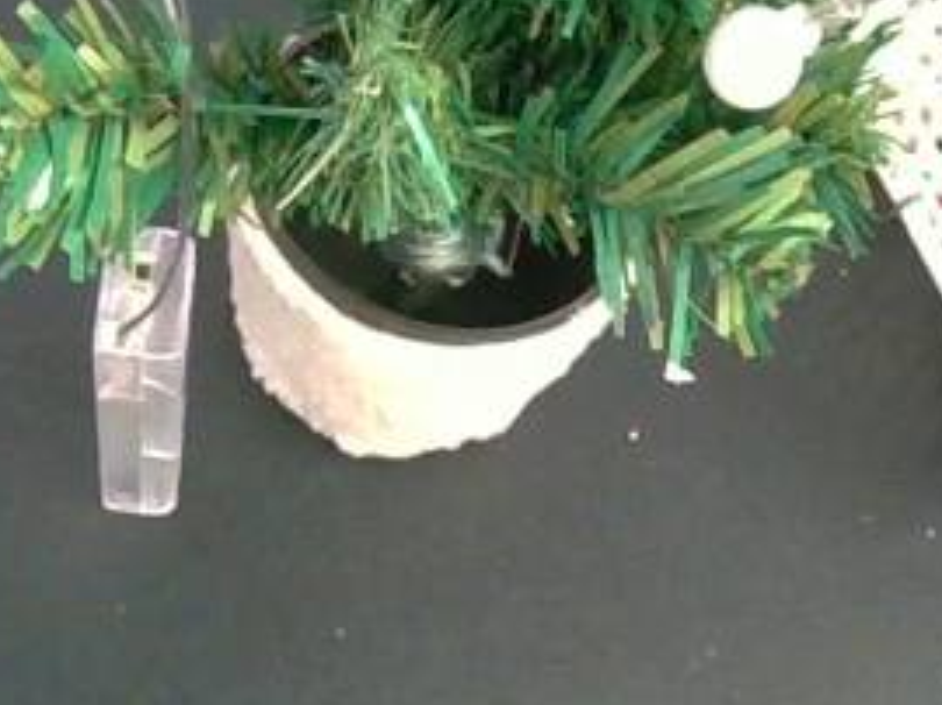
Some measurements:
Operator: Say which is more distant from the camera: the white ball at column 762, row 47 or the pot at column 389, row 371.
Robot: Farther: the pot
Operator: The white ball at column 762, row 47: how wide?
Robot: My estimate is 1.5cm.
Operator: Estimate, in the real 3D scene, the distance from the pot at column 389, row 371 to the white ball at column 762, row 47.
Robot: The distance is about 13.3cm.
